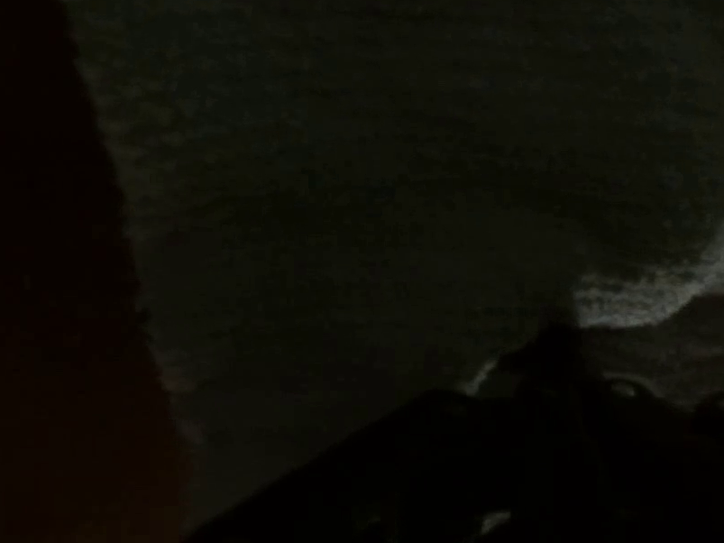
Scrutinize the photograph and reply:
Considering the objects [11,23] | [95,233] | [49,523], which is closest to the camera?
[11,23]

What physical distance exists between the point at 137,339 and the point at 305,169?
0.06 metres

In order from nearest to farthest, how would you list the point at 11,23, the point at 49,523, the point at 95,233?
the point at 11,23, the point at 95,233, the point at 49,523

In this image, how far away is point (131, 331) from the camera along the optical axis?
0.16m

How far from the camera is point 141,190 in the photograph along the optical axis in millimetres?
135

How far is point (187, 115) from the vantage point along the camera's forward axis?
0.419ft

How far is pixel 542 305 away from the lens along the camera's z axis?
147mm

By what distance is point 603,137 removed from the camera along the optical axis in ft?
0.43

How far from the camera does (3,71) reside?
124 millimetres

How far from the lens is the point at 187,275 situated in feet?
0.48

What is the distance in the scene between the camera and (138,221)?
140 millimetres

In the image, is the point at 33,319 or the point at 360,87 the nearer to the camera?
the point at 360,87

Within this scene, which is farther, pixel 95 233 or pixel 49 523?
pixel 49 523

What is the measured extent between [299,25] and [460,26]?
0.03m

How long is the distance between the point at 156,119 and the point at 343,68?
1.42 inches

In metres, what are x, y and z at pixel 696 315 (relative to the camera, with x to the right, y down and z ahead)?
(0.090, 0.012, 0.170)

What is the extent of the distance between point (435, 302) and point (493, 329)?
0.049 feet

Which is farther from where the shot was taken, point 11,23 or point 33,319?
point 33,319

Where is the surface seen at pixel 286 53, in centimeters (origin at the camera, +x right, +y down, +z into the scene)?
(-1.4, -4.1, 12.5)

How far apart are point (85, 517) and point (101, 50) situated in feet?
0.41

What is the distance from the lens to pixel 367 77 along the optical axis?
0.13 metres

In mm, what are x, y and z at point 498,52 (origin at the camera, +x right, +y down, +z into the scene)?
(26, -42, 126)
